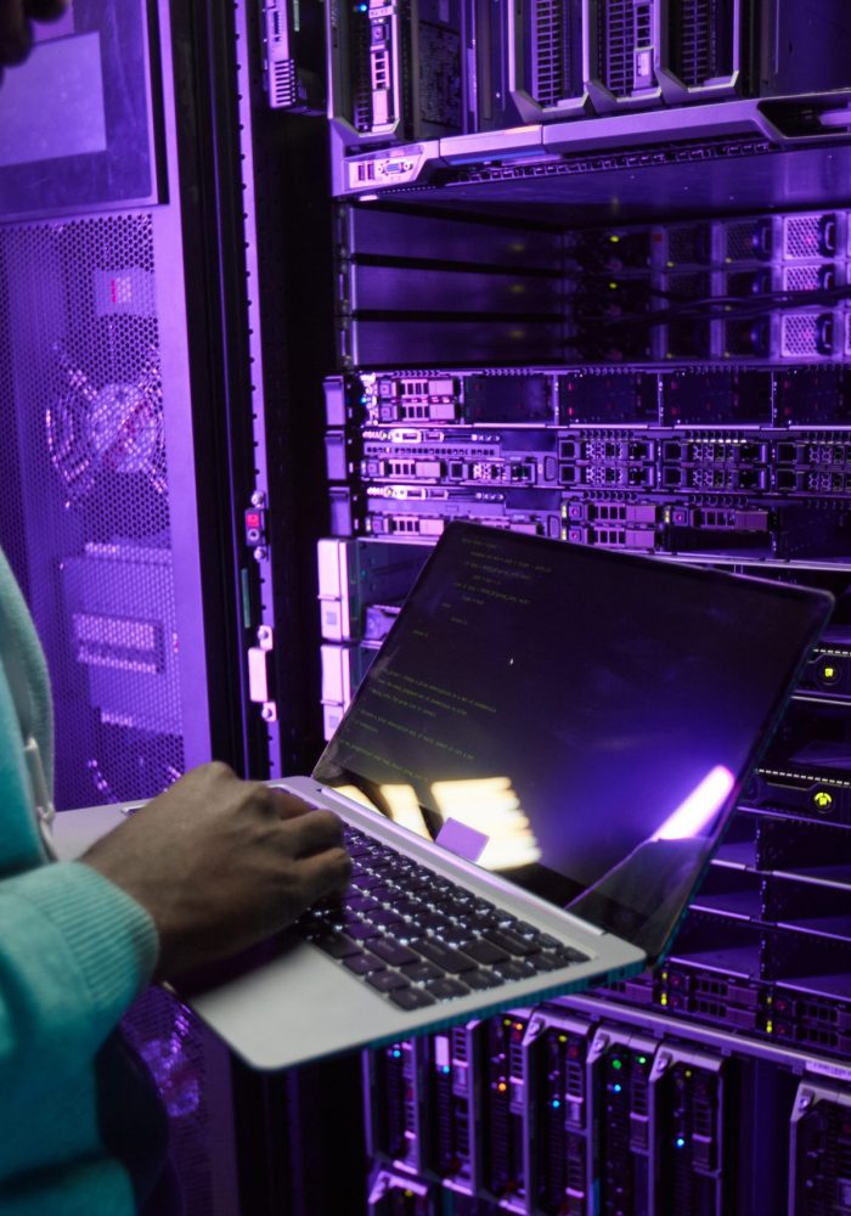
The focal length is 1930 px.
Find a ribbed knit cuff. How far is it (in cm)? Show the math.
Location: (96, 929)
Edge pixels: (48, 865), (141, 989)
Size in the image = √((141 − 48)² + (989 − 865)²) = 155 px
Actual size ≈ 8.4 cm
Distance = focal length × actual size / size in the image = 1930 × 8.4 / 155 = 104.6 cm
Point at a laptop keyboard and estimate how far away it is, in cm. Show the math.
Location: (423, 932)
Edge pixels: (314, 905), (584, 961)
Size in the image = √((584 − 314)² + (961 − 905)²) = 276 px
Actual size ≈ 17.4 cm
Distance = focal length × actual size / size in the image = 1930 × 17.4 / 276 = 121.7 cm
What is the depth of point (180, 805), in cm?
116.1
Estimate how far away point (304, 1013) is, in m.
1.12
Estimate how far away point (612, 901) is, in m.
1.29
